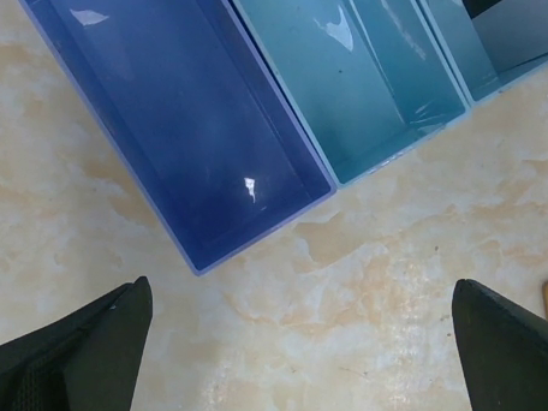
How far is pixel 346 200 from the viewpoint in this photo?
1.014 feet

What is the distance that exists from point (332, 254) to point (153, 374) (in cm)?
12.5

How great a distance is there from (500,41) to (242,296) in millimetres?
211

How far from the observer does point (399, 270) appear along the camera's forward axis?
0.315 meters

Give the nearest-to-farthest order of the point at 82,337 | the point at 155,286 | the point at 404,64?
1. the point at 82,337
2. the point at 404,64
3. the point at 155,286

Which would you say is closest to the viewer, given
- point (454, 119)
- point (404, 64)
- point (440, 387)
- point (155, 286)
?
point (454, 119)

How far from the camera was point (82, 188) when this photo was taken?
0.955 feet

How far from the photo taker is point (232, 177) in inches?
11.73

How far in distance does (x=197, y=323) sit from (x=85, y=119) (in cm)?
13.0

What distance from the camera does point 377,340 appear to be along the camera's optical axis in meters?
0.315

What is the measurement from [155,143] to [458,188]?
183mm

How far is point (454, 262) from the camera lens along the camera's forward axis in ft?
1.047

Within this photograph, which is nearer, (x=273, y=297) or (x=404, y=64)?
(x=404, y=64)

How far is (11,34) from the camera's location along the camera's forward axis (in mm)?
284

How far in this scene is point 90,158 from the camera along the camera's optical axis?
0.954 ft

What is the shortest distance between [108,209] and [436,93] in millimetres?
185

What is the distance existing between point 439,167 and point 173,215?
0.165 meters

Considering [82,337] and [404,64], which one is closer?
[82,337]

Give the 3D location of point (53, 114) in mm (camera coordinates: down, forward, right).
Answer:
(-49, 288, -119)

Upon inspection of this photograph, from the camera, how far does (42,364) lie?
89 millimetres

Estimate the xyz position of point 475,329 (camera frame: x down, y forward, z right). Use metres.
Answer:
(0.031, 0.125, 0.050)

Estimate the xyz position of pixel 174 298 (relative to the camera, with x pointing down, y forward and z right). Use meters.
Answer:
(0.054, 0.299, -0.057)
